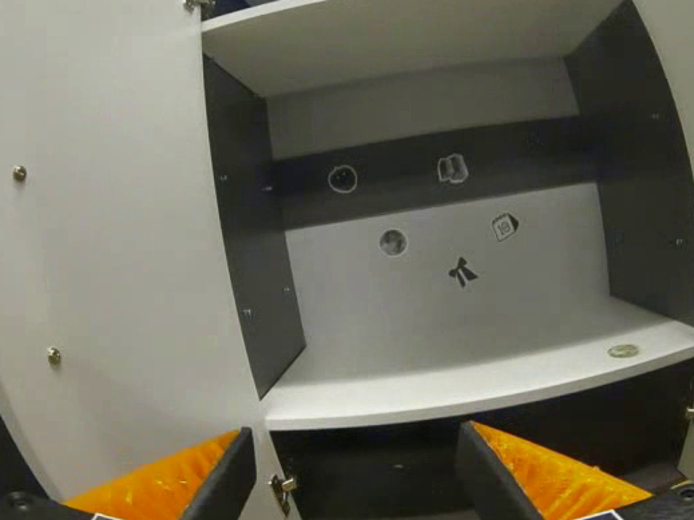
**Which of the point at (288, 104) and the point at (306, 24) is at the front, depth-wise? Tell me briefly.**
It looks like the point at (306, 24) is nearer.

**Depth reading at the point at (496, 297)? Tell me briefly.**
Roughly 58.1 centimeters from the viewpoint.

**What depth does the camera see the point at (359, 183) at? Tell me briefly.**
It's 59.0 centimeters away.

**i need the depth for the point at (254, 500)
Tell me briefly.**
Looks like 31.2 centimeters.

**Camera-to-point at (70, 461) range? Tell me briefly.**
That's 15.0 centimeters.

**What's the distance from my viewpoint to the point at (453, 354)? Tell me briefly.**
Around 45.8 centimeters.

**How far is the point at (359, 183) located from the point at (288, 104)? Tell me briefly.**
Roughly 17.6 centimeters.

